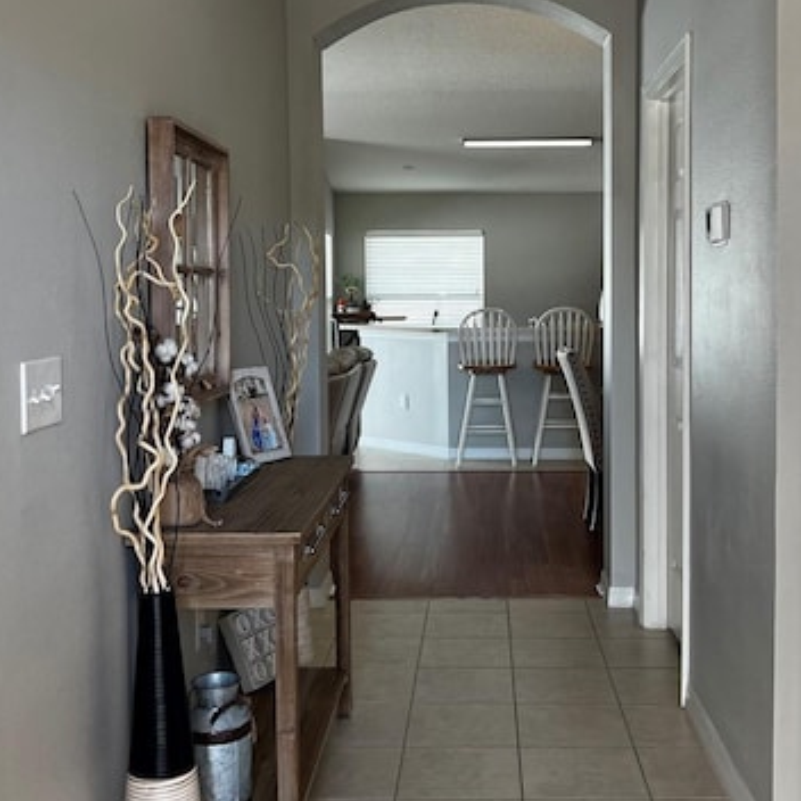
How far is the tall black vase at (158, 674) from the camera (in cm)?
190.8
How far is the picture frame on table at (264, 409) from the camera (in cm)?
296.7
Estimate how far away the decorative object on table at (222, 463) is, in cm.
240.6
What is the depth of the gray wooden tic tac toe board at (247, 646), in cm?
299.0
